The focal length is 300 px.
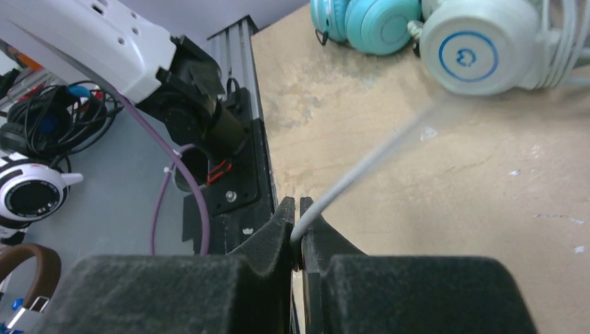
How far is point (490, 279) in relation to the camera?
1.28 inches

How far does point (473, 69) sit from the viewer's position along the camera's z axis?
10.76 inches

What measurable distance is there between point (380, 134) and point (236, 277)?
319 mm

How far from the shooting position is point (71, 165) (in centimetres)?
59.1

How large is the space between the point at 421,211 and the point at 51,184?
572 mm

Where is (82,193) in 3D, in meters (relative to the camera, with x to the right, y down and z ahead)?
(-0.388, 0.039, 0.531)

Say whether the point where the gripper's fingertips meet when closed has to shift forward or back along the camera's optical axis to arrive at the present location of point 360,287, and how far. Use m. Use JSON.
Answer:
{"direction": "back", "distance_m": 0.117}

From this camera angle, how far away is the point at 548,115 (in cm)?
26.8

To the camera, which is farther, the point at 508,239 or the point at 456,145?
the point at 456,145

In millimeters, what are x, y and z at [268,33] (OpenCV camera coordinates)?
(-57, -244, 530)

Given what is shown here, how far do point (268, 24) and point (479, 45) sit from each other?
43.7cm

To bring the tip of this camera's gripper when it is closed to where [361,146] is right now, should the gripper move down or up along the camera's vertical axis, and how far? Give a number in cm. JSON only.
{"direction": "up", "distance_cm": 4.4}

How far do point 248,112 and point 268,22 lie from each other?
0.254 metres

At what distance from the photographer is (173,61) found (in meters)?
0.295

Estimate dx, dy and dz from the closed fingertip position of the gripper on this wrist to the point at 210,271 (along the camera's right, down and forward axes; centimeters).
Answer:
(-0.8, -0.4, -11.6)

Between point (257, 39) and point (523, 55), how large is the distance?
1.362 feet

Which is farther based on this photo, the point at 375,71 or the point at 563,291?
the point at 375,71

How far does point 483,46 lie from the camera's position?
0.827 feet

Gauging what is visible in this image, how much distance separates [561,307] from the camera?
20.8cm

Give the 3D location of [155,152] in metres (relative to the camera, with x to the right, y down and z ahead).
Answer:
(-0.240, -0.033, 0.496)

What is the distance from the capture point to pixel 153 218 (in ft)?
1.374

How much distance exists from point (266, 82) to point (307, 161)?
0.173 m

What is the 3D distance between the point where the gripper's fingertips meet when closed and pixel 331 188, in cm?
17.8

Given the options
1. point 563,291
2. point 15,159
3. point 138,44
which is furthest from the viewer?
point 15,159

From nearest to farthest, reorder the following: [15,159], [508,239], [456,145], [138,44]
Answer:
[508,239]
[138,44]
[456,145]
[15,159]

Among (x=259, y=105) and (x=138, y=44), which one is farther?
(x=259, y=105)

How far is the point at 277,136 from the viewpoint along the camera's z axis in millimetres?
404
